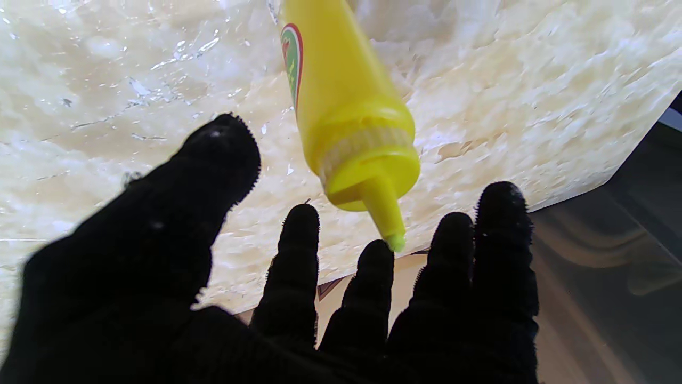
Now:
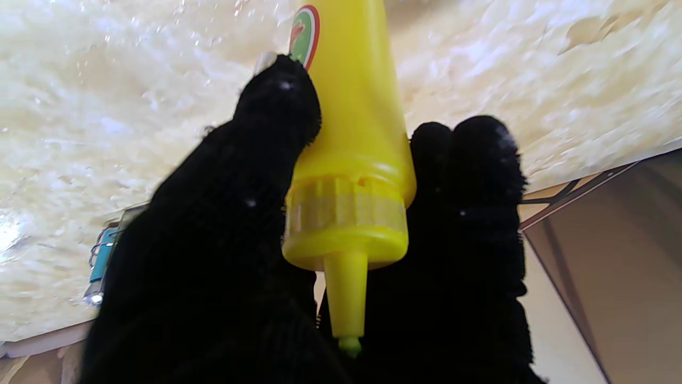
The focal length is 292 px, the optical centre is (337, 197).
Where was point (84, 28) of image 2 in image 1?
[47, 164]
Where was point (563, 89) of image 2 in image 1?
[445, 182]
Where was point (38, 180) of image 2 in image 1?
out of view
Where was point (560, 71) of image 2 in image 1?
[440, 172]
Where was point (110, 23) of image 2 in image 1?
[71, 161]
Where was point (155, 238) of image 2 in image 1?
on the gripper
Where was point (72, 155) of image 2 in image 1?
[19, 249]
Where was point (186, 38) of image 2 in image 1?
[139, 167]
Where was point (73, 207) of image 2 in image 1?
[12, 288]
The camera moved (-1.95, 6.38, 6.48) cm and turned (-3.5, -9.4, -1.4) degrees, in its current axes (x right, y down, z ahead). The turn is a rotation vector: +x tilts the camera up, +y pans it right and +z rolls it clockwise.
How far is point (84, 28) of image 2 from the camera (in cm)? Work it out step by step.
Same point in image 1: (47, 164)
Lens distortion: small
Without the rotation = (47, 164) rotated by (3.5, 9.4, 1.4) degrees = (128, 146)
Parallax in y = 146 - 28 = 118 px
Pixels from centre = 146 - 197 = -51 px
Depth = (focal length * move down - pixels from centre * move ahead) / parallax = (292 * 6.38 - (-51) * 6.48) / 118 = (1862.96 - (-330.48)) / 118 = 2193.44 / 118 = 18.6 cm
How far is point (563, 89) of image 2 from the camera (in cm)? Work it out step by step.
Same point in image 1: (445, 182)
Lens distortion: small
Without the rotation = (445, 182) rotated by (3.5, 9.4, 1.4) degrees = (505, 166)
Parallax in y = 166 - 89 = 77 px
Pixels from centre = 166 - 197 = -31 px
Depth = (focal length * move down - pixels from centre * move ahead) / parallax = (292 * 6.38 - (-31) * 6.48) / 77 = (1862.96 - (-200.88)) / 77 = 2063.84 / 77 = 26.8 cm
